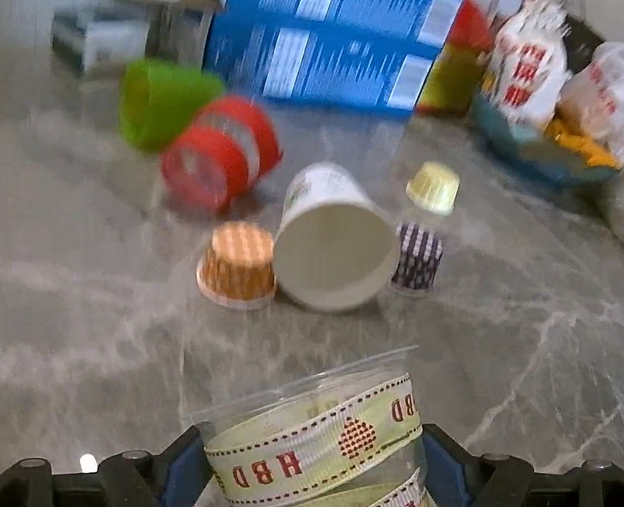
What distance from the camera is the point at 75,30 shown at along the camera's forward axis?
18.97 inches

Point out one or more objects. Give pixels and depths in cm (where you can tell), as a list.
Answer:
- red cup (220, 159): 29.4 cm
- clear plastic cup (320, 458)
- green cup (160, 99): 35.1 cm
- white paper cup (336, 251): 25.9 cm
- bowl (541, 149): 53.9 cm

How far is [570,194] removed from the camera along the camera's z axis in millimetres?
617

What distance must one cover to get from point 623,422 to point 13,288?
16.22 inches

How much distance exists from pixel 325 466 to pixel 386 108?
0.57m

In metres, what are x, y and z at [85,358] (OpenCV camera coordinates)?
(-0.111, 0.048, 0.207)

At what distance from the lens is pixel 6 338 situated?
0.20m

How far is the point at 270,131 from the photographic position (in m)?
0.33

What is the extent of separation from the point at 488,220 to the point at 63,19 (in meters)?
0.59

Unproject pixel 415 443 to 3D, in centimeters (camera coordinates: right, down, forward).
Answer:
(2.9, 5.2, 12.1)

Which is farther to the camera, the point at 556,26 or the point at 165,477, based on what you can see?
the point at 556,26

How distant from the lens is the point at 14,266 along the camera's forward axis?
9.42 inches

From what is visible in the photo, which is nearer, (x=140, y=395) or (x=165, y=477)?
(x=165, y=477)

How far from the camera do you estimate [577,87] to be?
56.9cm

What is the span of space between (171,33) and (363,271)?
1.429 ft

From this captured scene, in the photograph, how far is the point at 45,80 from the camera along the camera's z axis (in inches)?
18.53

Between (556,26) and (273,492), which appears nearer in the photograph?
(273,492)

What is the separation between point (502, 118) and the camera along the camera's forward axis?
553mm
